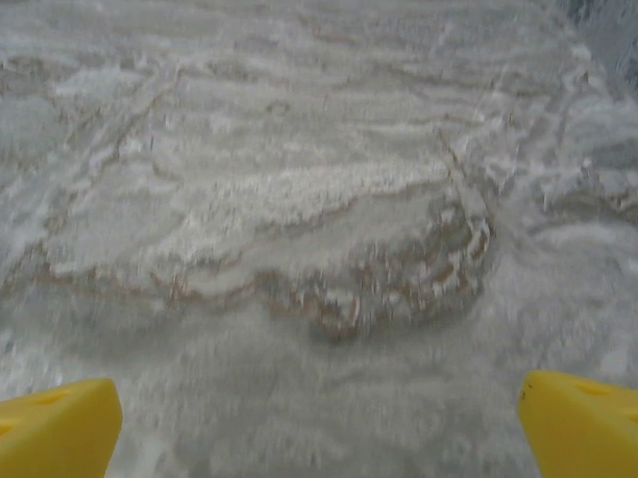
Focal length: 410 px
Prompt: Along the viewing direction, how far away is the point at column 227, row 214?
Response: 199 mm.

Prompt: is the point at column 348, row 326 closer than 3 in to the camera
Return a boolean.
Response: false

